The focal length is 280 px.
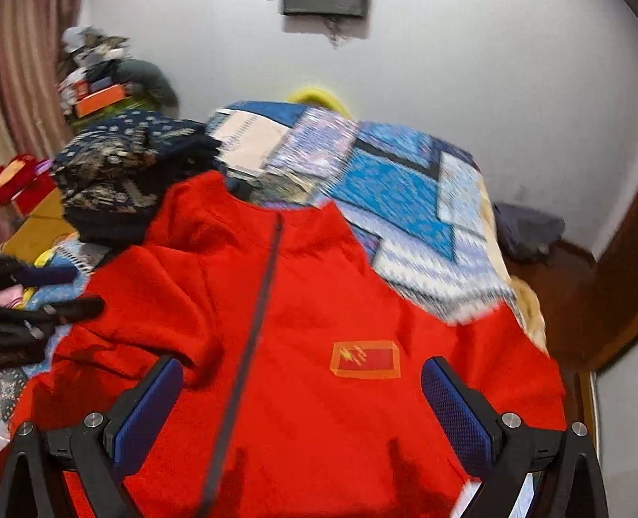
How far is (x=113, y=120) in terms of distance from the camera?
32.3 centimetres

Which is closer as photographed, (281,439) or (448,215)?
(281,439)

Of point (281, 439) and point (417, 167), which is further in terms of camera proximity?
point (417, 167)

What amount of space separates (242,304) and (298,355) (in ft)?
0.282

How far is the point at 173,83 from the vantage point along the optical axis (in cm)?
129.9

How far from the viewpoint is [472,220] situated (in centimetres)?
55.4

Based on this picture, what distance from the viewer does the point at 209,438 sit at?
0.174 metres

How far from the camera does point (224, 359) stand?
0.798 ft

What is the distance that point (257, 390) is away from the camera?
219mm

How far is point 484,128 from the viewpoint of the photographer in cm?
117.4

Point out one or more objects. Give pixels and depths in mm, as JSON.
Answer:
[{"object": "bed", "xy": [401, 197], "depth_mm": 559}]

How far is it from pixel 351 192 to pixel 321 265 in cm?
19.4

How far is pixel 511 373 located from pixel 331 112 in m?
0.747

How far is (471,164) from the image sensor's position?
2.217 feet

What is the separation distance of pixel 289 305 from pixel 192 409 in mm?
146

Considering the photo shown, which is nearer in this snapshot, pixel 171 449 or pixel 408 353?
pixel 171 449

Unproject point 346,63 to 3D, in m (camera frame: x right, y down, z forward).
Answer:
(0.151, -0.949, 1.138)

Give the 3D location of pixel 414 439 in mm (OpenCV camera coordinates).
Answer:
(76, 136, 176)
